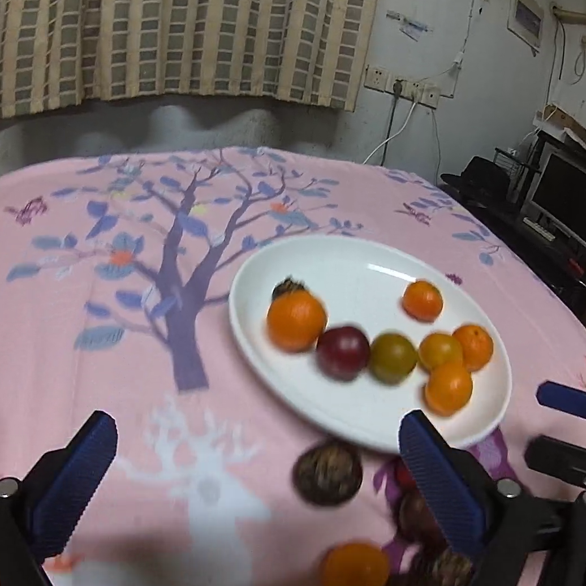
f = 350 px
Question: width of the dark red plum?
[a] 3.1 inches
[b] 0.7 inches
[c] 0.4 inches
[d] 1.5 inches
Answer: d

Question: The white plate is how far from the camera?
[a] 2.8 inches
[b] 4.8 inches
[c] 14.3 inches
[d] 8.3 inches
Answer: c

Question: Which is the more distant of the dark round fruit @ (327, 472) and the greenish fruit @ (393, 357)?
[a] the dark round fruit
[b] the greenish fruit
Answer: b

